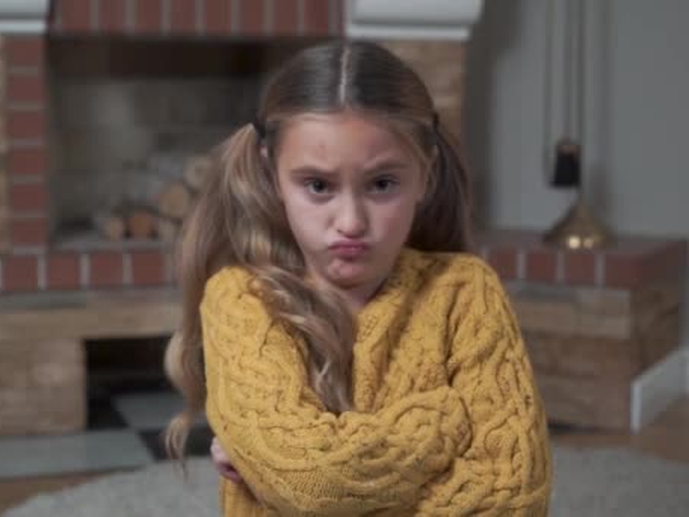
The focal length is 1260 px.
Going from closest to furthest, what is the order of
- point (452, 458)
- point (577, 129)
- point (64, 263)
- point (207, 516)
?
1. point (452, 458)
2. point (207, 516)
3. point (64, 263)
4. point (577, 129)

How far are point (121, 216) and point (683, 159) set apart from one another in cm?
127

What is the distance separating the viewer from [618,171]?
293 centimetres

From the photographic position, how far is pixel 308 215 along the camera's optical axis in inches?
44.6

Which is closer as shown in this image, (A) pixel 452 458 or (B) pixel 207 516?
(A) pixel 452 458

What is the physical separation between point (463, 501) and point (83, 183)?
2109 mm

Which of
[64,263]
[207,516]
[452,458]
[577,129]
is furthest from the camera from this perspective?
[577,129]

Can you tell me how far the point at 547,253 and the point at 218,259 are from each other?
1.41 metres

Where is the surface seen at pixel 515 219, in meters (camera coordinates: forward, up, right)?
(3.08, 0.09, 0.42)

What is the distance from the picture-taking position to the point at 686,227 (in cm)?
287

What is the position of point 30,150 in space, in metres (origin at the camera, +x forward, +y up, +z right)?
(2.48, 0.21, -0.62)

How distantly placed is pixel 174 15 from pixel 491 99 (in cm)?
89

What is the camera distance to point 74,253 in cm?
250

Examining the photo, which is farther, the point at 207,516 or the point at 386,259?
the point at 207,516

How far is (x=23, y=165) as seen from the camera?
8.15ft

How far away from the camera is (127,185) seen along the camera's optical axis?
9.99 ft

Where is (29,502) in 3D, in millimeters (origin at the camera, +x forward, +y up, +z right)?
(2060, -399, -515)

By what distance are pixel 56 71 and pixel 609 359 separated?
141 centimetres

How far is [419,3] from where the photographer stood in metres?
2.64

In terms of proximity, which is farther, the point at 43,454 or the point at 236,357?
the point at 43,454

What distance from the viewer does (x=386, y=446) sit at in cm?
106

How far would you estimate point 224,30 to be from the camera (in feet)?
8.51

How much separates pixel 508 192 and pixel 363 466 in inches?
82.8
